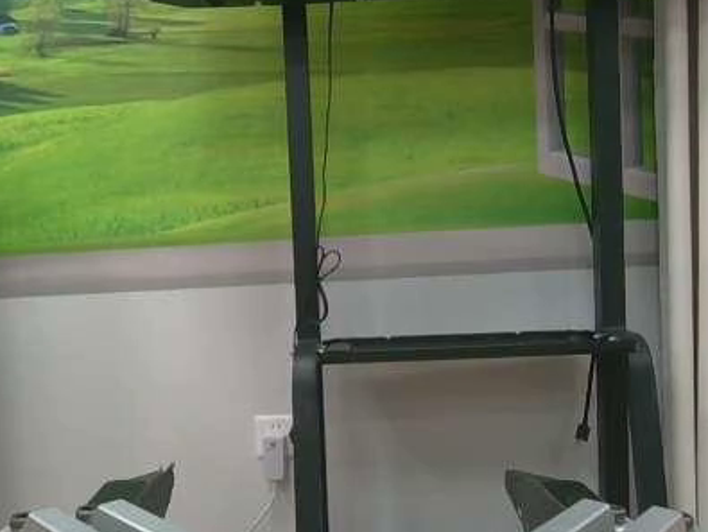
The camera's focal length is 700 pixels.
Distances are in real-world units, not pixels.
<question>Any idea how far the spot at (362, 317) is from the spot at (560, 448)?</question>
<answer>About 45 cm.</answer>
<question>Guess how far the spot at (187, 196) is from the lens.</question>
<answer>About 138 cm.</answer>
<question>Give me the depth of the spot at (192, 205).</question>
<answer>About 138 cm.</answer>
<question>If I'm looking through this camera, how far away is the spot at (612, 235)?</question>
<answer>About 122 cm.</answer>
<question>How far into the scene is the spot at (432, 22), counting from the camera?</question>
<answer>About 136 cm.</answer>
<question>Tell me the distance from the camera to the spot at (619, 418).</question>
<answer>About 121 cm.</answer>
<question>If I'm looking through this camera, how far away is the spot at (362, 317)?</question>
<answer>About 137 cm.</answer>
